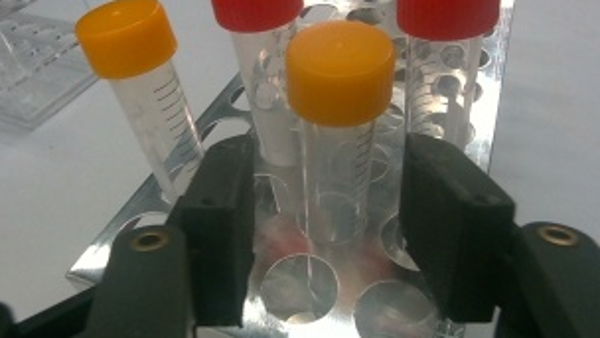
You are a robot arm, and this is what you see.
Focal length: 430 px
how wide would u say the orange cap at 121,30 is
1.9 cm

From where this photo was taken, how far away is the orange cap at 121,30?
9.3 cm

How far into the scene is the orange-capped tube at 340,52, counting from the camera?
7.8 cm

